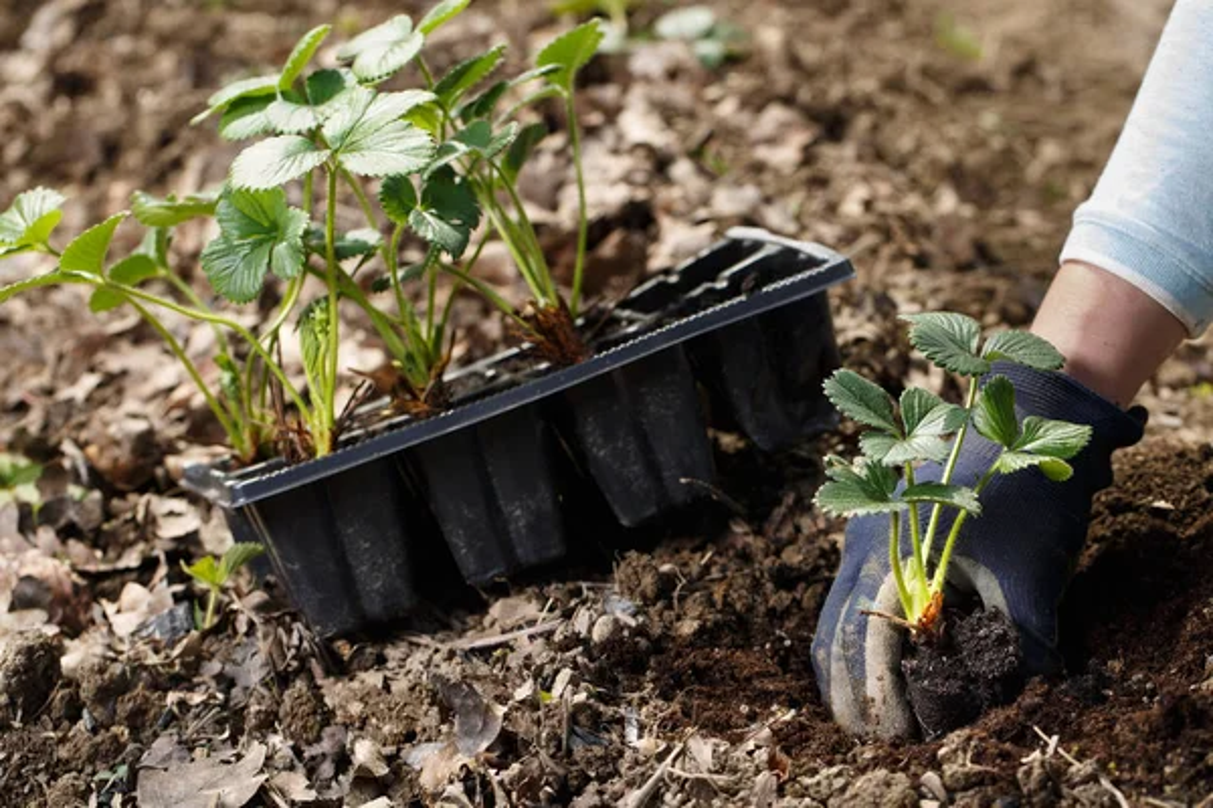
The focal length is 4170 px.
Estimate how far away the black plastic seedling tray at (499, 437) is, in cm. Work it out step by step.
Opposite edges: (231, 534), (852, 266)
Physical size ≈ 28.0 cm
Apparent size = √((852 − 231)² + (534 − 266)²) = 676 px
Distance from the camera = focal length × physical size / apparent size = 4170 × 28.0 / 676 = 172.7 cm
